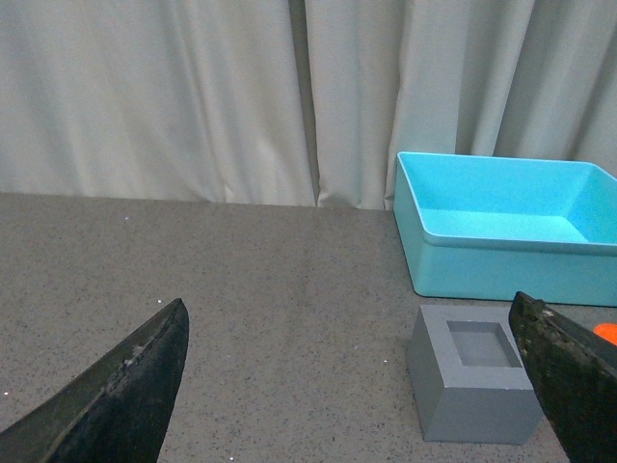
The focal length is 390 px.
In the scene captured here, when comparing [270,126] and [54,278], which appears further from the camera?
[270,126]

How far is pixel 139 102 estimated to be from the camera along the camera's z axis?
580mm

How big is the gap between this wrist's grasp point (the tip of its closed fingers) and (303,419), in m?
0.292

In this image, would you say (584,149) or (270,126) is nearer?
(270,126)

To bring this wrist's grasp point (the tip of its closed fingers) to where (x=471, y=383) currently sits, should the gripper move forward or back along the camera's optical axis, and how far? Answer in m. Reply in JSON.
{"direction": "forward", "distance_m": 0.193}

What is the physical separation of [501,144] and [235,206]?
462 millimetres

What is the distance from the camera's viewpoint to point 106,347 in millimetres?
413

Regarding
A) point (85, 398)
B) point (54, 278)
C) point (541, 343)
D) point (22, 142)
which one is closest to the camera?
point (85, 398)

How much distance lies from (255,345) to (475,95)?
48.9 cm

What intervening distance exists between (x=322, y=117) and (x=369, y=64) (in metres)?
0.102

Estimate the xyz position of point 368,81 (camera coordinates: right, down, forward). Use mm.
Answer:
(90, -231, 570)

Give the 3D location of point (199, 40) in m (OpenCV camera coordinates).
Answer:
(-0.152, -0.275, 0.533)

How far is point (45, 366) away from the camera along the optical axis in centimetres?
39.1

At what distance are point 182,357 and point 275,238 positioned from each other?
50.2 cm

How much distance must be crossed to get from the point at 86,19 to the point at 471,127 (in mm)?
593

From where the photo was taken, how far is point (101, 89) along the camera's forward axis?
57.9 centimetres

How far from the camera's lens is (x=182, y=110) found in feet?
1.956

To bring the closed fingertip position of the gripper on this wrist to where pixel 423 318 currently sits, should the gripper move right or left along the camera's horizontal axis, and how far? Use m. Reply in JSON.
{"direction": "right", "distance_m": 0.096}

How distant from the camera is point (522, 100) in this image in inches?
23.55

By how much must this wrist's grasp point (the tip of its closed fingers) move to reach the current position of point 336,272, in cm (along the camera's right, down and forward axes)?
(3.0, 3.0, 42.9)

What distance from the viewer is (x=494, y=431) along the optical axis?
32.8 centimetres

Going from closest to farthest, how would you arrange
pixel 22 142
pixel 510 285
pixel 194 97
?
pixel 510 285 < pixel 194 97 < pixel 22 142

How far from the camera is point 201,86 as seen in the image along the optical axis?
571 mm

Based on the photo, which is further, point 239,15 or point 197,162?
point 197,162

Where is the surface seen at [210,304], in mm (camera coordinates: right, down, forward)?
(-119, 82, 471)

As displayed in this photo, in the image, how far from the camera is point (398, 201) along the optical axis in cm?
61.2

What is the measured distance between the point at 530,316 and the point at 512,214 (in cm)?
66.2
